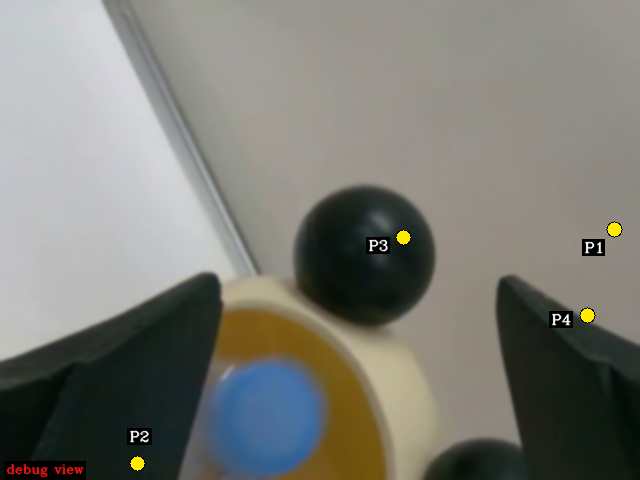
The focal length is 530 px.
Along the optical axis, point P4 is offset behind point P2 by 366 mm.
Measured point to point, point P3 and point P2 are 166 mm apart.
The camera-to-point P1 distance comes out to 447 mm.
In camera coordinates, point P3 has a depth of 248 mm.
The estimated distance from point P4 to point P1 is 83 mm.
